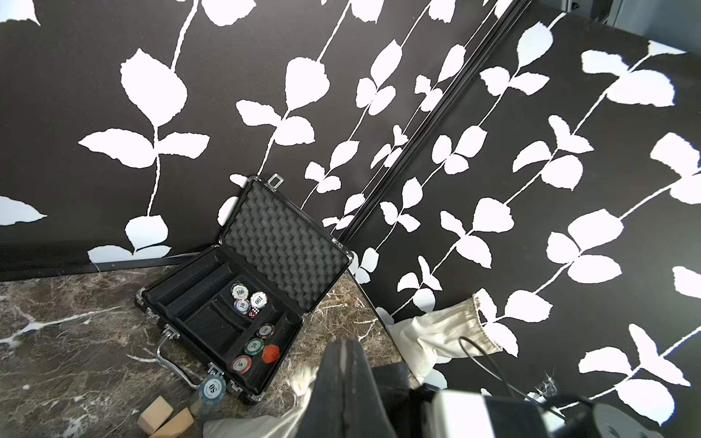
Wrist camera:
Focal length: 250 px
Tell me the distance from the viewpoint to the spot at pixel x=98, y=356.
15.4 inches
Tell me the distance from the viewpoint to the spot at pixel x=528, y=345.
25.4 inches
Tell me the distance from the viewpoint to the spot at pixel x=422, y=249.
33.1 inches
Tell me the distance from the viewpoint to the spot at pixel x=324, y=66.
19.7 inches
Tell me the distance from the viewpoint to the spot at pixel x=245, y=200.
23.5 inches
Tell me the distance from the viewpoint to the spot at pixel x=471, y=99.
29.8 inches
